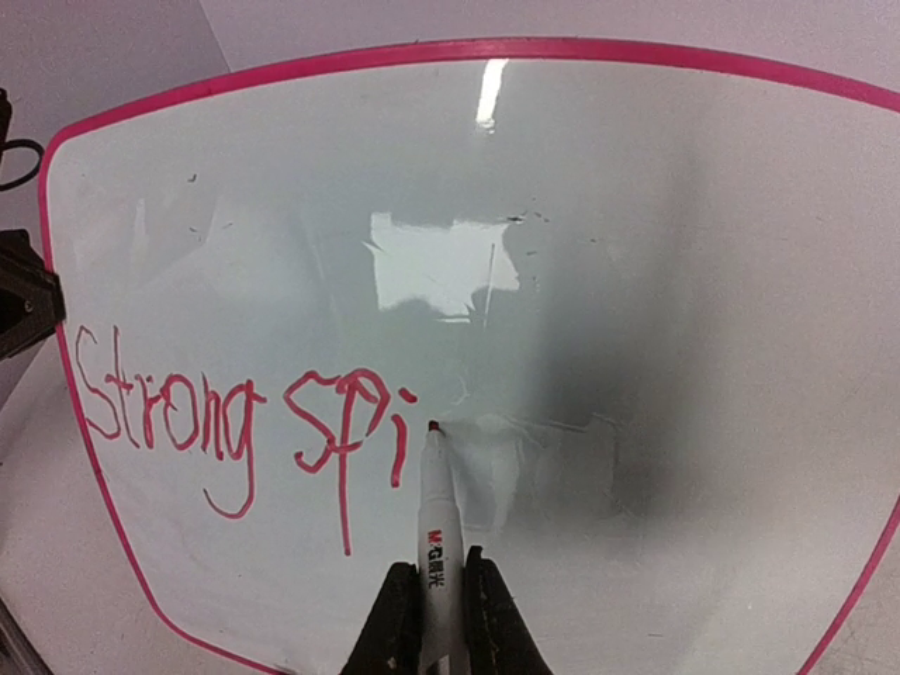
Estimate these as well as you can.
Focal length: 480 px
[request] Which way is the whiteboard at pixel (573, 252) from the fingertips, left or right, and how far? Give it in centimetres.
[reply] right 3.3
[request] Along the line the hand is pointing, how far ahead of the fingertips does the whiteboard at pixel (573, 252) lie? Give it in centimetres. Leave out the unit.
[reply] 5.9
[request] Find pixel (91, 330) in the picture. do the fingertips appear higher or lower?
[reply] lower
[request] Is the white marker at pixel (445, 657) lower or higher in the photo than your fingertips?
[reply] lower
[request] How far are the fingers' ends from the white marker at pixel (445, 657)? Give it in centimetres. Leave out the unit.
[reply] 2.4
